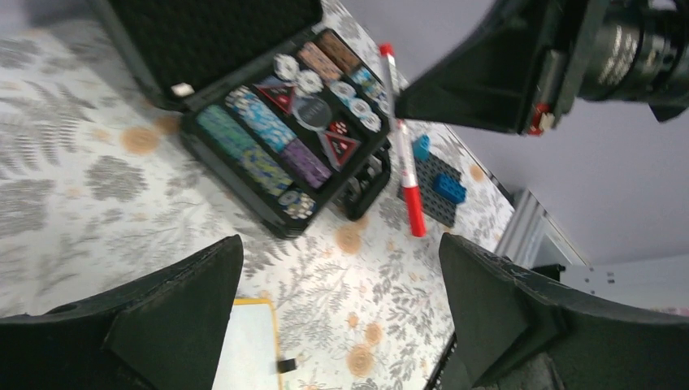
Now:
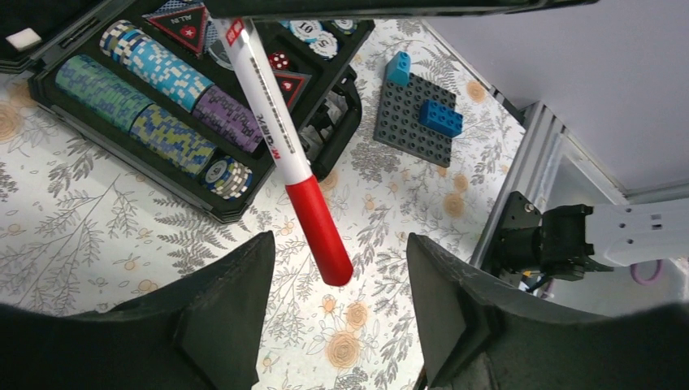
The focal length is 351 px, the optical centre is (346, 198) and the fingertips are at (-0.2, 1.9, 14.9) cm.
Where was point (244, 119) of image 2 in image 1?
[315, 164]
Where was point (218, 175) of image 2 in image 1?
[290, 200]
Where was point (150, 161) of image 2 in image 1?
[247, 181]
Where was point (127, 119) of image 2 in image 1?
[239, 151]
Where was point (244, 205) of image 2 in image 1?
[306, 225]
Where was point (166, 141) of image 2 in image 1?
[262, 170]
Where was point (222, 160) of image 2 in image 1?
[293, 190]
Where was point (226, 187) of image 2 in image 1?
[297, 209]
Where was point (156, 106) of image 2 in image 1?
[259, 145]
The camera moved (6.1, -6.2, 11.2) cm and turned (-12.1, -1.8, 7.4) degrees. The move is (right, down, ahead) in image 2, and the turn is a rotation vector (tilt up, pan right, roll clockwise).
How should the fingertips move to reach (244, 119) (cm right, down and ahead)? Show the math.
Match in image 1: (315, 164)
Lens distortion: small
Corrected for the turn = (315, 164) rotated by (12.1, 1.8, -7.4) degrees = (316, 91)
Shift in x = 316 - 244 = 72 px
Pixels from centre = 316 - 346 = -30 px
Depth = (focal length * move right - pixels from centre * move ahead) / shift = (351 * 6.1 - (-30) * 11.2) / 72 = (2141.1 - (-336)) / 72 = 2477.1 / 72 = 34.4 cm
Right of the camera = (x - centre x) * depth / focal length = (244 - 346) * 34.4 / 351 = -10.0 cm
Down from the camera = (y - centre y) * depth / focal length = (119 - 198) * 34.4 / 351 = -7.7 cm
Offset = (right, down, depth) - fingertips = (-10.0, -7.7, 34.4) - (-0.2, 1.9, 14.9) = (-9.8, -9.6, 19.5) cm
Would closing now pinch that exact spot? no
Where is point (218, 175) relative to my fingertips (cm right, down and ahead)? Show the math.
Match in image 1: (290, 200)
Lens distortion: small
Corrected for the turn = (290, 200) rotated by (12.1, 1.8, -7.4) degrees = (296, 132)
Shift in x = 296 - 218 = 78 px
Pixels from centre = 296 - 346 = -50 px
Depth = (focal length * move right - pixels from centre * move ahead) / shift = (351 * 6.1 - (-50) * 11.2) / 78 = (2141.1 - (-560)) / 78 = 2701.1 / 78 = 34.6 cm
Right of the camera = (x - centre x) * depth / focal length = (218 - 346) * 34.6 / 351 = -12.6 cm
Down from the camera = (y - centre y) * depth / focal length = (175 - 198) * 34.6 / 351 = -2.3 cm
Offset = (right, down, depth) - fingertips = (-12.6, -2.3, 34.6) - (-0.2, 1.9, 14.9) = (-12.4, -4.2, 19.7) cm
Would closing now pinch that exact spot? no
